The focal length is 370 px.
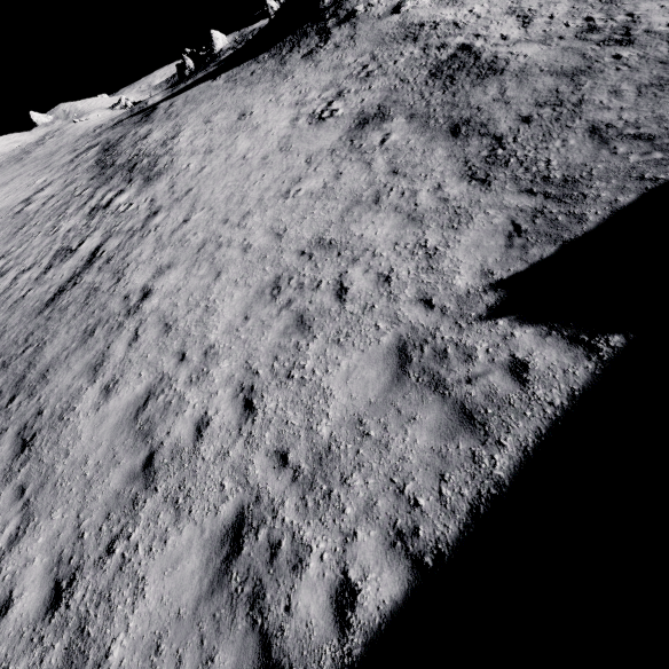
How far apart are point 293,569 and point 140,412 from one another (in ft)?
16.4

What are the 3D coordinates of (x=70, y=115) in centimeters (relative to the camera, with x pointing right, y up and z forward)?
(-5700, 4735, 7901)

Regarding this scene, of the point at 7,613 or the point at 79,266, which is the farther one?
the point at 79,266

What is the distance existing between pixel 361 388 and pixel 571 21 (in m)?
18.4

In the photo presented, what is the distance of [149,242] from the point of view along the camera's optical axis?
13401mm

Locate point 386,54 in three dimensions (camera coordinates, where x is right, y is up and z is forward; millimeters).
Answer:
(2742, 14674, 19344)

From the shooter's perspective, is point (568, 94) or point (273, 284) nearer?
point (273, 284)

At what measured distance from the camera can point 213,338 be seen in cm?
888

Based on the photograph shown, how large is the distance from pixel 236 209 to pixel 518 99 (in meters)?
10.1

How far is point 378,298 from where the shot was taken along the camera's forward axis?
8054mm

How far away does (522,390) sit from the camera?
5582 mm

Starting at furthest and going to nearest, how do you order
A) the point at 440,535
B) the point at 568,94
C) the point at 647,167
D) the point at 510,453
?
the point at 568,94 > the point at 647,167 > the point at 510,453 > the point at 440,535

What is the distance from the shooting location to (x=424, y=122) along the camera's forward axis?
13.1 metres

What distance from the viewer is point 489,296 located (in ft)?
23.4

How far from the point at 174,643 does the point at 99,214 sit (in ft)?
57.7

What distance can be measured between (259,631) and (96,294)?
11365mm

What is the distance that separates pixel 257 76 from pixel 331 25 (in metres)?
6.28

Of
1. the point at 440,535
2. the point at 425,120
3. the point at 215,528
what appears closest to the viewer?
the point at 440,535

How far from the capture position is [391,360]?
6.87 metres

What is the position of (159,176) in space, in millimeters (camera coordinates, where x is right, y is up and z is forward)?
(-8383, 7557, 17588)

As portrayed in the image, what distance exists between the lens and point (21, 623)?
222 inches

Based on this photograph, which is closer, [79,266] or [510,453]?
[510,453]

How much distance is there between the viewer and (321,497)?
18.2 feet
